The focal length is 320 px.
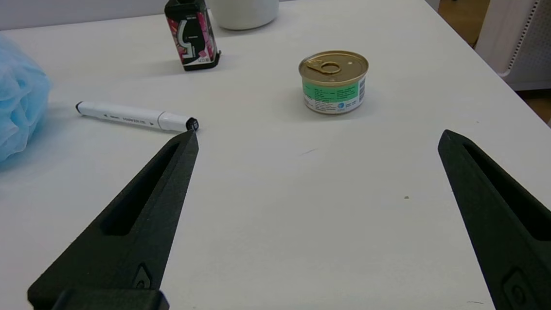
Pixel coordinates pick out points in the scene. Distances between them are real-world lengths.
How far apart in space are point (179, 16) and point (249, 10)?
147mm

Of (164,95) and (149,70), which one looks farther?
(149,70)

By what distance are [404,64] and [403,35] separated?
0.307 ft

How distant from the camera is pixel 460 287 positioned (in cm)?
18.4

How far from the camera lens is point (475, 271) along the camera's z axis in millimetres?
190

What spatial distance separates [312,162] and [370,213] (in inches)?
2.73

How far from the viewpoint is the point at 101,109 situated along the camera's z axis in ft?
1.132

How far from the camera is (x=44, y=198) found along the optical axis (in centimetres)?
27.8

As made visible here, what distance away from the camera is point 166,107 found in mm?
366

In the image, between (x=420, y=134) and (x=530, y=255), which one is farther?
(x=420, y=134)

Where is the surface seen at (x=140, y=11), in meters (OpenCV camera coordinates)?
(-0.256, -0.273, 0.613)

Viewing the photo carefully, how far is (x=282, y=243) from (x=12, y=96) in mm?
282

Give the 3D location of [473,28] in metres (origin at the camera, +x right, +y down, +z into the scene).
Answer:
(1.410, -0.895, 2.172)

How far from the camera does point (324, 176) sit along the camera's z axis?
262mm

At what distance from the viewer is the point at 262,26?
20.76 inches

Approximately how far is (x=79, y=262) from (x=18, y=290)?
203mm

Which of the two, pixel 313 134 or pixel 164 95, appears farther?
pixel 164 95

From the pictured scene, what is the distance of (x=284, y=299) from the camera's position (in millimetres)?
193

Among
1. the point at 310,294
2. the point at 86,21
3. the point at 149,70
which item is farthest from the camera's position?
the point at 86,21

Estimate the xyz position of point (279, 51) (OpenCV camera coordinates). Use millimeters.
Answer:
(7, -145, 443)

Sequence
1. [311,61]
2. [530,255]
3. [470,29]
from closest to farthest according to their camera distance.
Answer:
[530,255]
[311,61]
[470,29]

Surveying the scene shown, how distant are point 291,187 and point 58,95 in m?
0.343

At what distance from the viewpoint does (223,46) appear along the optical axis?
0.473m
